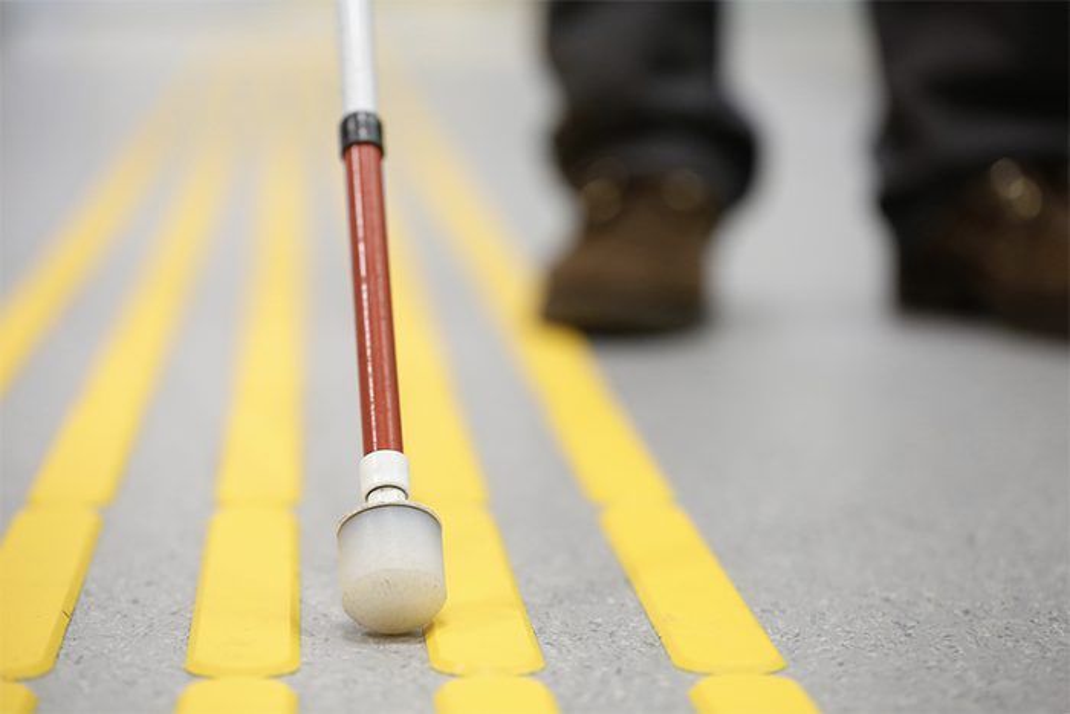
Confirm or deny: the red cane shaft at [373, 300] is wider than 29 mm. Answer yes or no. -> no
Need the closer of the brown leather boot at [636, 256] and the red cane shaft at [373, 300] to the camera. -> the red cane shaft
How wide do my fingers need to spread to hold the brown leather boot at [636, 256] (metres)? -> 0.114 m
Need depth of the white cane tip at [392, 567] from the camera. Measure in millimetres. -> 573 mm
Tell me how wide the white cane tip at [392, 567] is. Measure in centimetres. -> 3.7 cm
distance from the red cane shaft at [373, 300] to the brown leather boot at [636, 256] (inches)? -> 18.5 in
